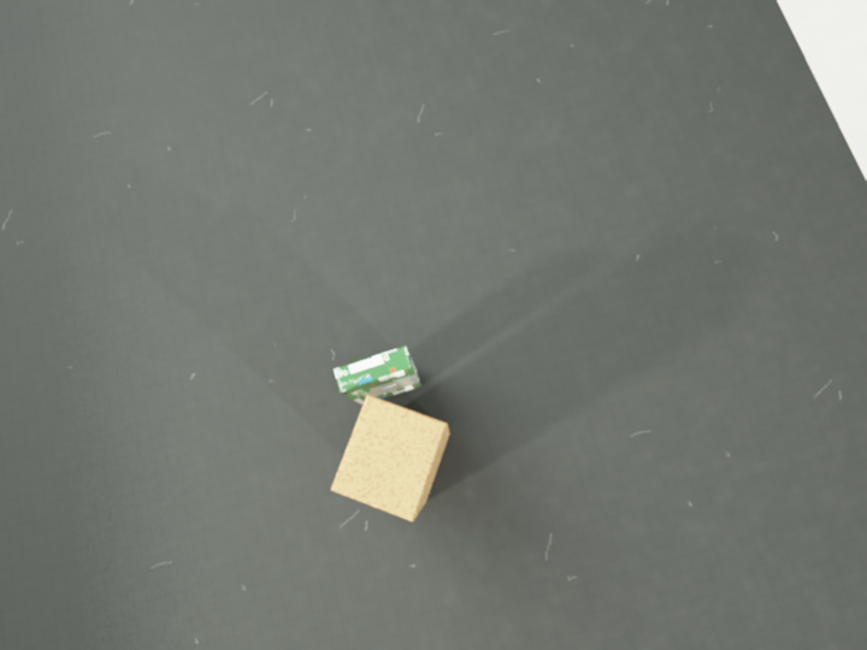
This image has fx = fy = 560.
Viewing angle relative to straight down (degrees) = 13
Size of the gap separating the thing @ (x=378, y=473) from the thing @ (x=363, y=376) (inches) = 0.5
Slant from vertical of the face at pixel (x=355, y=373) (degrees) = 90
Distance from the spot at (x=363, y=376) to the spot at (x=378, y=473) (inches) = 2.6
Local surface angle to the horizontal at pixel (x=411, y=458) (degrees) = 0
